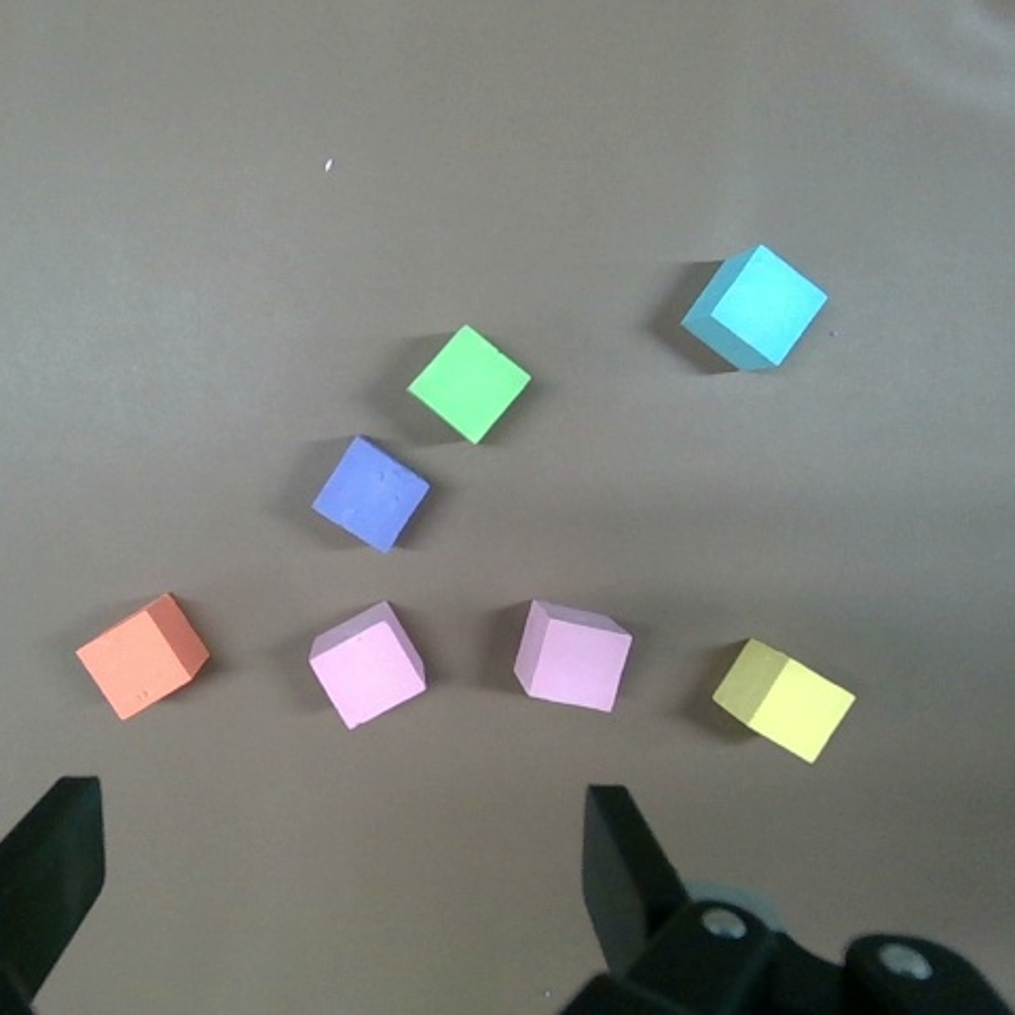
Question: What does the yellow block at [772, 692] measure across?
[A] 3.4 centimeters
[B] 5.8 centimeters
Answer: [B]

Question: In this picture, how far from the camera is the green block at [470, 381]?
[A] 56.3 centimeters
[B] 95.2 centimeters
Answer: [A]

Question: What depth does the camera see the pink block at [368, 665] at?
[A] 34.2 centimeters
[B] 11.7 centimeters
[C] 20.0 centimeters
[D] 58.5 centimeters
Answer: [D]

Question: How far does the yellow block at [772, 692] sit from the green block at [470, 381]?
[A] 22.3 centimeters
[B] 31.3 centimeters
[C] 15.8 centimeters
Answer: [B]

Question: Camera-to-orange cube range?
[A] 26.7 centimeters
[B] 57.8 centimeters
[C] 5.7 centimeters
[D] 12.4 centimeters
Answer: [B]

